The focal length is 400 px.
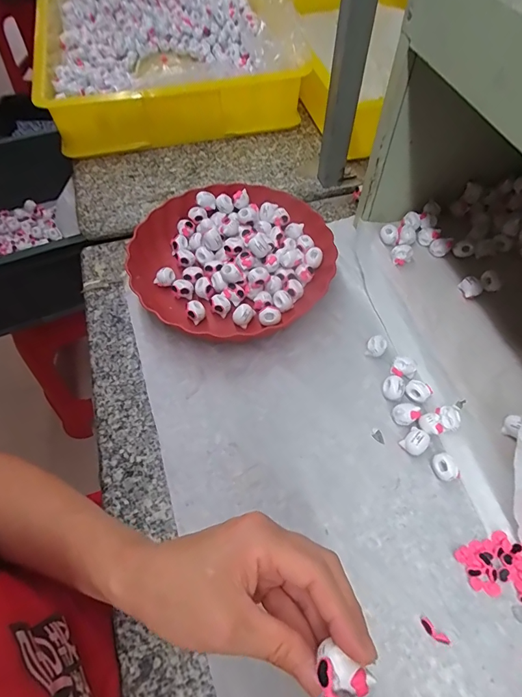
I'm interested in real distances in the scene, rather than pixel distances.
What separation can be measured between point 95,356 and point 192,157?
37.7 cm

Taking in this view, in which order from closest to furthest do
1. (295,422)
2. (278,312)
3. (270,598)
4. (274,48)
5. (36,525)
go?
(270,598)
(36,525)
(295,422)
(278,312)
(274,48)

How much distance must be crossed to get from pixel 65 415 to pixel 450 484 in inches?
38.72

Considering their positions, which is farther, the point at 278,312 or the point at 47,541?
the point at 278,312

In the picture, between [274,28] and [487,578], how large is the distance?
0.784 m

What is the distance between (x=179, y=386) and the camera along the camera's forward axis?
1.410 feet

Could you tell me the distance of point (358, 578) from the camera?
1.114 feet

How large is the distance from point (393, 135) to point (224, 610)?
1.532 feet

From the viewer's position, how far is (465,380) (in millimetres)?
423

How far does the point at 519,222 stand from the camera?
496 millimetres

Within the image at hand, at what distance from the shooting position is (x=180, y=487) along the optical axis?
0.372 metres

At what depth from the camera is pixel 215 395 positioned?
426mm

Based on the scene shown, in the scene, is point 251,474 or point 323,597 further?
point 251,474

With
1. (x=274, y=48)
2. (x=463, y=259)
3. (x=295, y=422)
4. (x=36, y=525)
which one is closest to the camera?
(x=36, y=525)

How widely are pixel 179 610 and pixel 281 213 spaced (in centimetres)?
45.7

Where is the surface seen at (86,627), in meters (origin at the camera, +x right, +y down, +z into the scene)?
(-0.129, 0.207, 0.293)

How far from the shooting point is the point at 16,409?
1.330 meters

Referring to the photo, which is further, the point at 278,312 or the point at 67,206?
the point at 67,206

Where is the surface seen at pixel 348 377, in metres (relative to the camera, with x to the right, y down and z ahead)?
(0.096, 0.032, 0.435)

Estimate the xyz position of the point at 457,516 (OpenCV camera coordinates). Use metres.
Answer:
(0.181, 0.155, 0.365)

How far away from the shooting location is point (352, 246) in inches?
20.74

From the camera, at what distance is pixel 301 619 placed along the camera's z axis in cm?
22.3

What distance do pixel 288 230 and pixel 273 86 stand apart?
263 millimetres
